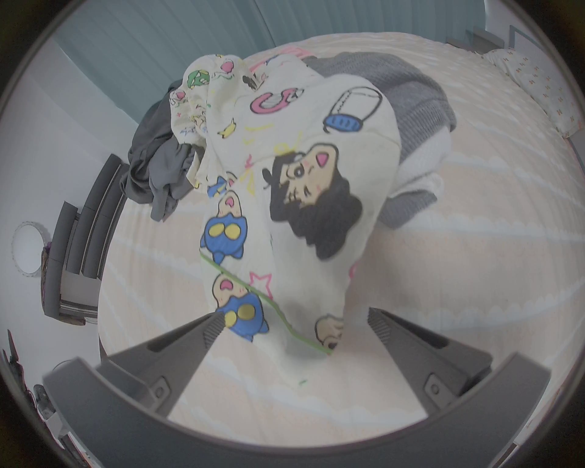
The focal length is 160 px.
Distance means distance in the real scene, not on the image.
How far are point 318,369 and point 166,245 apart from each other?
230 millimetres

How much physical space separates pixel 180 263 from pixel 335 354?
0.605 ft

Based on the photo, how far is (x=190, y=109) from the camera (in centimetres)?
17.9

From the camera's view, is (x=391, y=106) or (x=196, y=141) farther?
(x=196, y=141)

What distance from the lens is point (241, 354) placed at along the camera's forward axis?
0.107 metres

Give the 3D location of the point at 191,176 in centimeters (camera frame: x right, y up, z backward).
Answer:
(-14.0, 8.1, -19.0)

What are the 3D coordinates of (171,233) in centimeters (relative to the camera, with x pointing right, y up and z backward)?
(-17.0, 0.1, -18.9)

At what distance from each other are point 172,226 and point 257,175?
0.179 meters

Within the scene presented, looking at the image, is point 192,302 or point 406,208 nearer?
point 406,208

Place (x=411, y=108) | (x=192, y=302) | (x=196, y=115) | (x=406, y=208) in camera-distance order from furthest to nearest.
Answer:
1. (x=196, y=115)
2. (x=192, y=302)
3. (x=406, y=208)
4. (x=411, y=108)

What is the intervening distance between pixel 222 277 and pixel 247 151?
91mm

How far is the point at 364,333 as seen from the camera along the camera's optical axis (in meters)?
0.090

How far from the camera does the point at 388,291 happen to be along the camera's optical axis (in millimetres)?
95

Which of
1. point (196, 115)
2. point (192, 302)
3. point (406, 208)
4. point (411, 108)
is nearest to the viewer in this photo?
point (411, 108)

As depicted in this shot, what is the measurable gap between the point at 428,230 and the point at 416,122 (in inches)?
3.11

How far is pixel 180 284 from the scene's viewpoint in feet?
0.497

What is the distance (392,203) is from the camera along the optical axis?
0.328ft

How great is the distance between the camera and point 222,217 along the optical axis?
0.112 metres

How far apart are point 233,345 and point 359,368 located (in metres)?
0.100

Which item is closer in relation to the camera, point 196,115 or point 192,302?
point 192,302

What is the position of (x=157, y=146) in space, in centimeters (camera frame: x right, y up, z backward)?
(-22.1, 14.4, -18.8)

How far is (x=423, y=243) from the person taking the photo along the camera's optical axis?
0.321 feet

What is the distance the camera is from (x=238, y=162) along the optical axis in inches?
4.24
